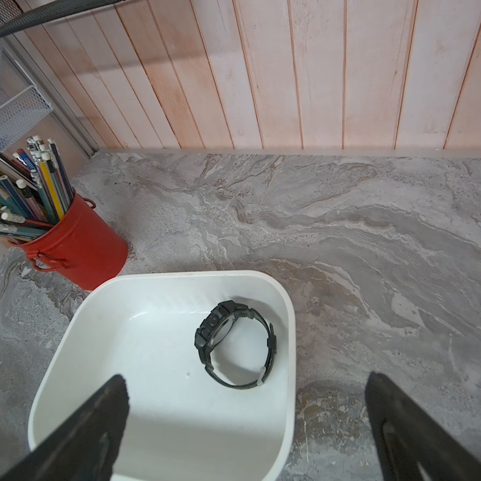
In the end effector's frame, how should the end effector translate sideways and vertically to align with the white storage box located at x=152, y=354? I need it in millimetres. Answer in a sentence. Go 118 millimeters to the left and 173 millimeters down.
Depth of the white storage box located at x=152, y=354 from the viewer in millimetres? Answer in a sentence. I'd estimate 321 millimeters.
